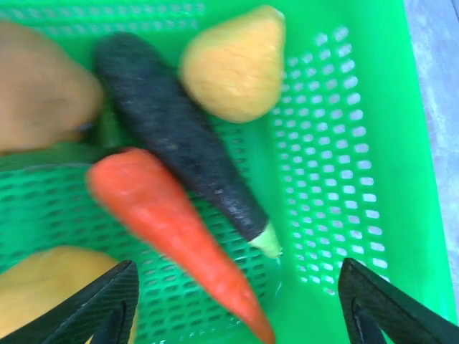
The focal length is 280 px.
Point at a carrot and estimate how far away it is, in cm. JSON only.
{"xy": [130, 182], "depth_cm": 14.0}
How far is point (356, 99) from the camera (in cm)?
12.1
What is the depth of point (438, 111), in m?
0.226
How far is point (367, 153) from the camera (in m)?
0.120
